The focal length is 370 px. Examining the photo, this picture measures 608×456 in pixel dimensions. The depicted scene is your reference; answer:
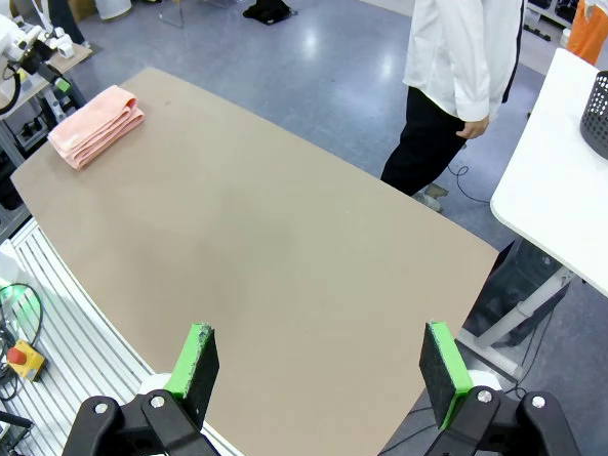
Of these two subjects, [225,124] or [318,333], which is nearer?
[318,333]

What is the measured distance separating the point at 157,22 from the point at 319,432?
393.2 centimetres

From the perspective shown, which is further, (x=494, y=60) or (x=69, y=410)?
(x=494, y=60)

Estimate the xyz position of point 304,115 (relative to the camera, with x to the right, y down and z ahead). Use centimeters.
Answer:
(0.0, -70.1, 222.5)

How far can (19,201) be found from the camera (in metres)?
1.94

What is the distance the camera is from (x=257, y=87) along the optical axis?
7.901ft

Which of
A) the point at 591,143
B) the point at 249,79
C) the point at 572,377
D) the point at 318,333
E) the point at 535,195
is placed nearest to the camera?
the point at 318,333

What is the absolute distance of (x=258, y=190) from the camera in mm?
792

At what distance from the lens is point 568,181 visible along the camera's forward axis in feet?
2.64

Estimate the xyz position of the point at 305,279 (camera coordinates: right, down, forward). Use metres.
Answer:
(0.002, 0.094, 0.675)

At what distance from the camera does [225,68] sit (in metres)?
2.57

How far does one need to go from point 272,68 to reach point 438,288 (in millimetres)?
2329

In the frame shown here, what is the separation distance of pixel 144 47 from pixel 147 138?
104.56 inches

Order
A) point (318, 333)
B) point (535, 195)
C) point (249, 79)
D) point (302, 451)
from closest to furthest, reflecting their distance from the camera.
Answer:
point (302, 451) < point (318, 333) < point (535, 195) < point (249, 79)

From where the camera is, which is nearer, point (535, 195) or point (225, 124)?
point (535, 195)

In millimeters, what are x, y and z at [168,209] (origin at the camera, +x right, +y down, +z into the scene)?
(-296, -41, 772)

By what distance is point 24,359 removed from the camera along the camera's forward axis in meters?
0.65

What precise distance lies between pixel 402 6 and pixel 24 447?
4.14m

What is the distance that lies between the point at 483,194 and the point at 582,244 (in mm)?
1230

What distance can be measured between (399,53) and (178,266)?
8.572ft

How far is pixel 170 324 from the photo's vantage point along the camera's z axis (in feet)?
2.06

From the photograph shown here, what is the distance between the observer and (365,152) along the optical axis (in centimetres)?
203.8

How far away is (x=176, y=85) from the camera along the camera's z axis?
1030 millimetres
